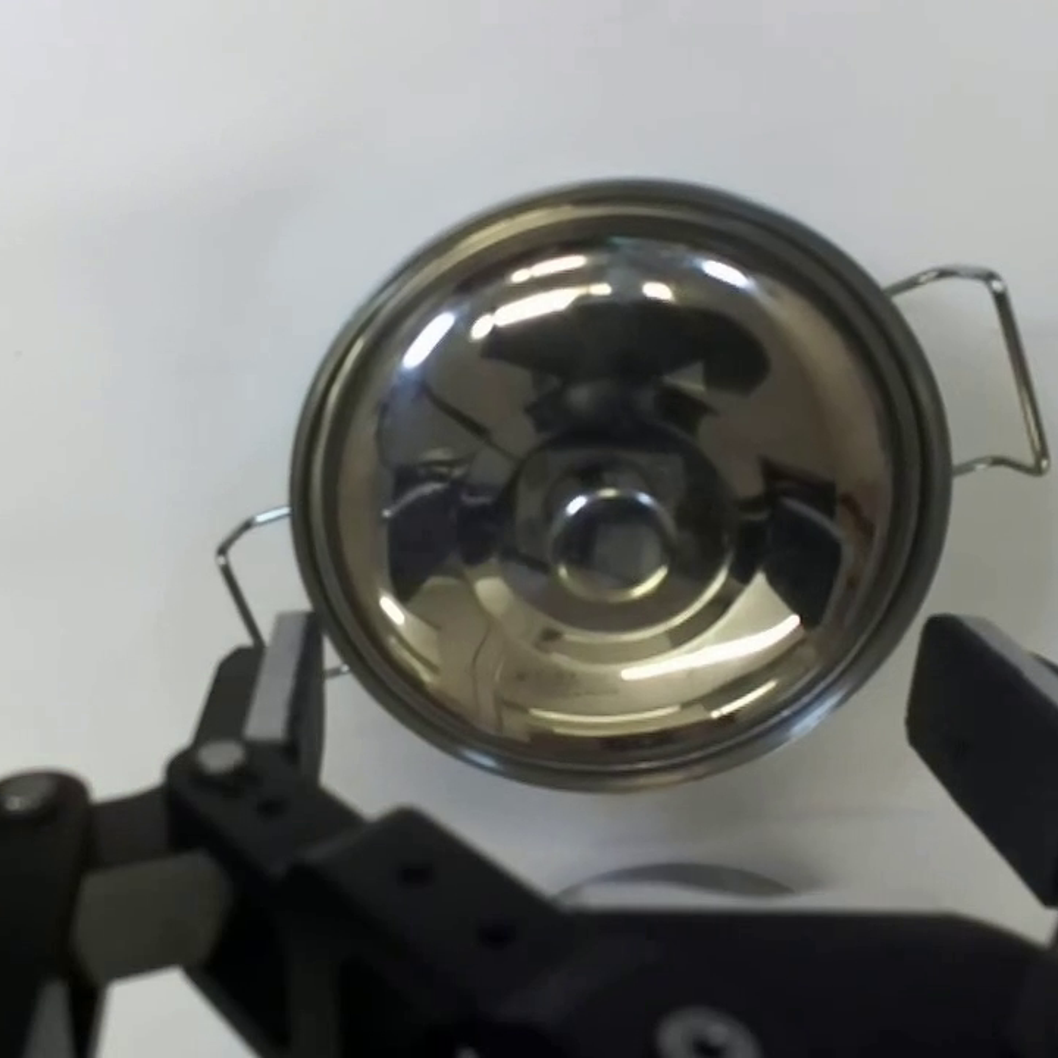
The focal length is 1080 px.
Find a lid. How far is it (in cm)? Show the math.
Location: (482, 645)
Edge pixels: (486, 214), (756, 754)
Size in pixels = √((756 - 486)² + (754 - 214)²) = 604 px
Real size ≈ 9.4 cm
Depth = focal length × real size / size in pixels = 1080 × 9.4 / 604 = 16.8 cm
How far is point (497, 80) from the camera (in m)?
0.192
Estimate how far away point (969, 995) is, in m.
0.087
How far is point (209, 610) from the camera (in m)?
0.231
